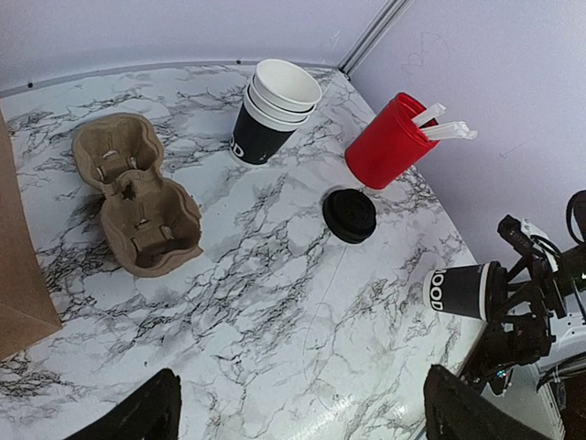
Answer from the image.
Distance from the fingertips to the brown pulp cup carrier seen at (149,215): 0.30 metres.
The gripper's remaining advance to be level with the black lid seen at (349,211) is 0.36 metres.
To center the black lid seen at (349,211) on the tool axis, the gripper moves 0.07 metres right and 0.08 metres down.
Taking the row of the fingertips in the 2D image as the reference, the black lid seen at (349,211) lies above it.
